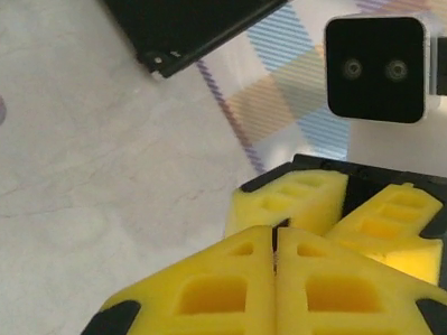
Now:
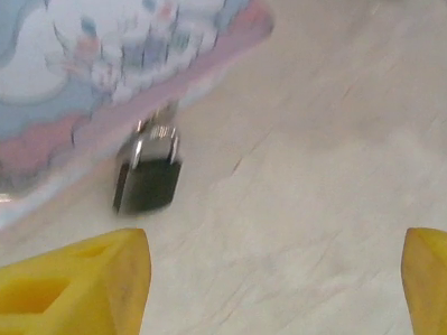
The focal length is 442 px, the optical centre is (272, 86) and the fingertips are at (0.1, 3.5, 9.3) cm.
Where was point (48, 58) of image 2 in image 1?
out of view
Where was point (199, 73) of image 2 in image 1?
out of view
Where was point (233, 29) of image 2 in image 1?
out of view
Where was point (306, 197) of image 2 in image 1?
[23, 294]
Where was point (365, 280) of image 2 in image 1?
out of view
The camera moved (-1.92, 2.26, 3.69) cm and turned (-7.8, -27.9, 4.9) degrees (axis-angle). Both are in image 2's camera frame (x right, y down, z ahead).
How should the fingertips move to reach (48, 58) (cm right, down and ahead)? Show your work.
Match in image 1: out of view, so can't triangulate
Estimated depth ~ 17.3 cm
Right of the camera = (x - centre x) * depth / focal length = (48 - 272) * 17.3 / 442 = -8.8 cm
Down from the camera = (y - centre y) * depth / focal length = (58 - 86) * 17.3 / 442 = -1.1 cm
From the fingertips = (right, down, depth) - fingertips = (-8.8, -1.1, 17.3) - (0.1, 3.5, 9.3) = (-8.9, -4.6, 8.0) cm
Would closing now pinch that exact spot? no
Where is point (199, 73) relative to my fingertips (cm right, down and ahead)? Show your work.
Match in image 1: out of view, so can't triangulate
Estimated depth ~ 21.1 cm
Right of the camera = (x - centre x) * depth / focal length = (199 - 272) * 21.1 / 442 = -3.5 cm
Down from the camera = (y - centre y) * depth / focal length = (73 - 86) * 21.1 / 442 = -0.6 cm
From the fingertips = (right, down, depth) - fingertips = (-3.5, -0.6, 21.1) - (0.1, 3.5, 9.3) = (-3.6, -4.1, 11.8) cm
Would closing now pinch that exact spot? no
